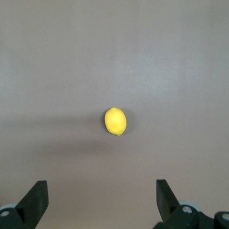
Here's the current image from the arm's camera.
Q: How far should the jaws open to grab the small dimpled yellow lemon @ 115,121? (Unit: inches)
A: ~2.6 inches.
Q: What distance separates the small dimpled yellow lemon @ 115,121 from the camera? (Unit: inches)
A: ~21.6 inches.
